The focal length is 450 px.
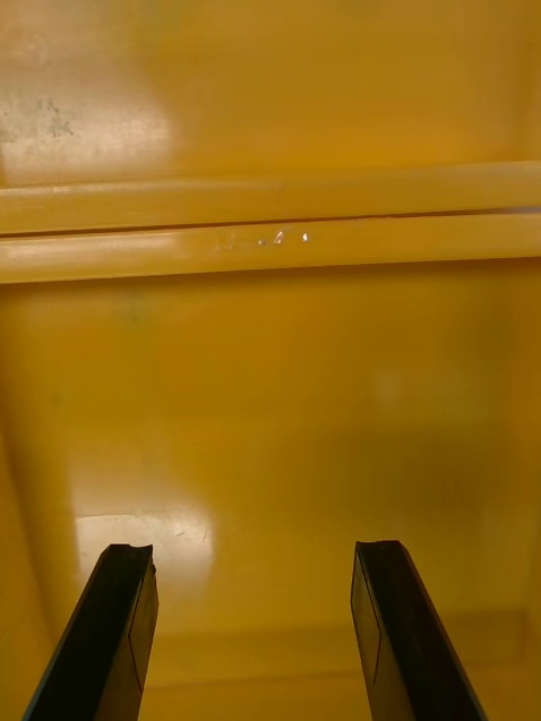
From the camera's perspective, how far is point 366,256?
0.502 feet

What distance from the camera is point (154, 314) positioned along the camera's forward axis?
0.717 feet

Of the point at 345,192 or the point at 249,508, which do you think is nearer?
the point at 345,192

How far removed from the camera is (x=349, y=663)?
11.61 inches

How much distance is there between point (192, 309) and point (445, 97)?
151 mm

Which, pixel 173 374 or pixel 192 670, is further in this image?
pixel 192 670

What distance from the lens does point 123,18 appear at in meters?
0.180

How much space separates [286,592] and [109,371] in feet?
0.564

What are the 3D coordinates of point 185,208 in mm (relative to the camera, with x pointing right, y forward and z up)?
(-28, 146, 50)

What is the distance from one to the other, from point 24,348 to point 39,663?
0.640 feet

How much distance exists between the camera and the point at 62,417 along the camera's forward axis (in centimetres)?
23.2

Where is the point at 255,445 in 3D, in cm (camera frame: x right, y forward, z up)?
(-0.8, 24.3, -4.6)

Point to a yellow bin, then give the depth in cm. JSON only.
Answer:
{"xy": [271, 451], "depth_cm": 24.5}

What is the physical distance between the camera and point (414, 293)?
0.223 metres

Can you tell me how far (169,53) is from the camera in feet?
0.609

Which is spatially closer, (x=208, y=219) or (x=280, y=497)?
(x=208, y=219)

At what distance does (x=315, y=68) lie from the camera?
0.626 feet

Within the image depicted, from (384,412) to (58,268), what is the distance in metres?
0.173
